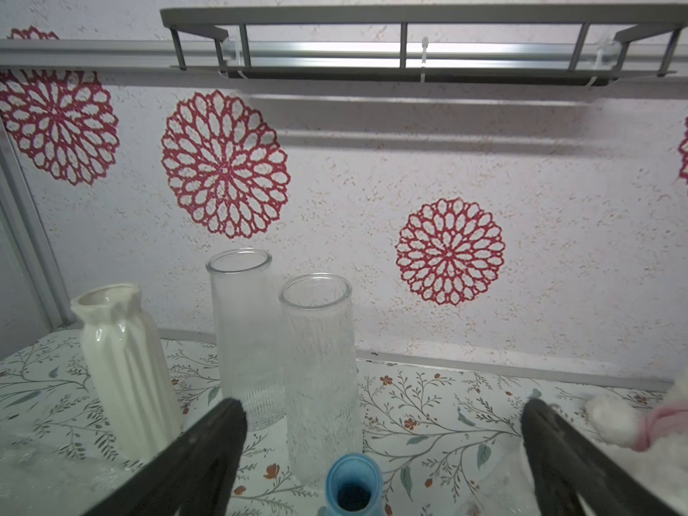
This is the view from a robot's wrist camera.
In the camera on the hand, the blue vase located at (348, 471) is how much up or down from the gripper center line?
=> Target offset 14.6 cm down.
What's the depth of the blue vase located at (348, 471) in this frame?
=> The blue vase located at (348, 471) sits about 21.6 cm away.
Align with the blue vase located at (348, 471): left or right?
=> Hmm, left.
